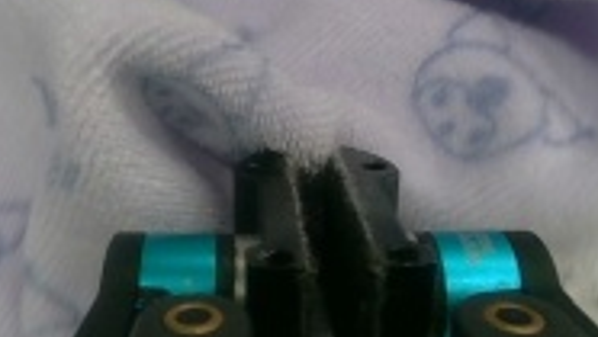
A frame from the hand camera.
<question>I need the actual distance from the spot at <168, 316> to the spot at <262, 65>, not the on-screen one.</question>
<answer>51 mm</answer>
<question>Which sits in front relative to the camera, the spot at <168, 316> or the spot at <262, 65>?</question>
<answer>the spot at <168, 316></answer>
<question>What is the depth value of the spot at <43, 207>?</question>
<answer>111 mm</answer>
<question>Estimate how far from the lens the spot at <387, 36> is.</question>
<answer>116 mm</answer>
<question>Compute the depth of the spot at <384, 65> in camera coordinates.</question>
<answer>114 mm</answer>
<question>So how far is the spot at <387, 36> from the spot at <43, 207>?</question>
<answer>63 mm</answer>
